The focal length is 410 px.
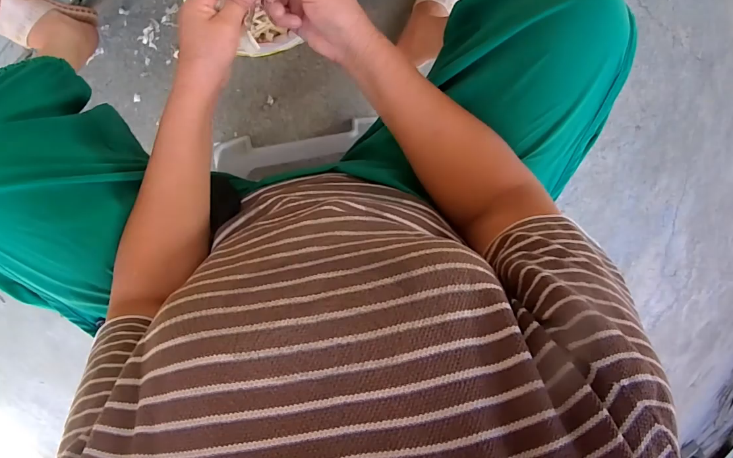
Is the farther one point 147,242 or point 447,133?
point 447,133

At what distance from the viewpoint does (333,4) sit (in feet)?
1.065

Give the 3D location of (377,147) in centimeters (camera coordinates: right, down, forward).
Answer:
(1.4, -9.6, 47.8)

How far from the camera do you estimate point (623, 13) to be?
11.90 inches

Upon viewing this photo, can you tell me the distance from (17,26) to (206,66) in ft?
1.468

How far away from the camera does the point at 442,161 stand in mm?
368

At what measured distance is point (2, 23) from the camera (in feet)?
1.265

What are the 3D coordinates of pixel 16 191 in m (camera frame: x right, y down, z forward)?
(-0.278, -0.025, 0.236)

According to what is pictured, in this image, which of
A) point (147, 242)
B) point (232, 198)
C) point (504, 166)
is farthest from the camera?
point (232, 198)

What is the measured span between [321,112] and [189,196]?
1.616ft

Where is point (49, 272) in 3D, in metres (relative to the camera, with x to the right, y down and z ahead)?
(-0.276, 0.045, 0.278)

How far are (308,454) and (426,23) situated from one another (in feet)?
2.223

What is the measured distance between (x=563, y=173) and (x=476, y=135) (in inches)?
4.92

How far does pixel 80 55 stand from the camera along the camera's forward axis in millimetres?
464

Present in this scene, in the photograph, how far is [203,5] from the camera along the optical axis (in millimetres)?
301

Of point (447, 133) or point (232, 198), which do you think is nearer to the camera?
point (447, 133)

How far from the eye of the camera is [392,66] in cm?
34.9

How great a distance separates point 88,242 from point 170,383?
196 mm

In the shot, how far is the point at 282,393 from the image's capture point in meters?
0.197

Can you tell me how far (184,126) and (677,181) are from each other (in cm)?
142.2

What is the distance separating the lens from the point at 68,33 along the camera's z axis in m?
0.450

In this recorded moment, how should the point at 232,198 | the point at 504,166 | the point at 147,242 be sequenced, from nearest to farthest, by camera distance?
1. the point at 147,242
2. the point at 504,166
3. the point at 232,198
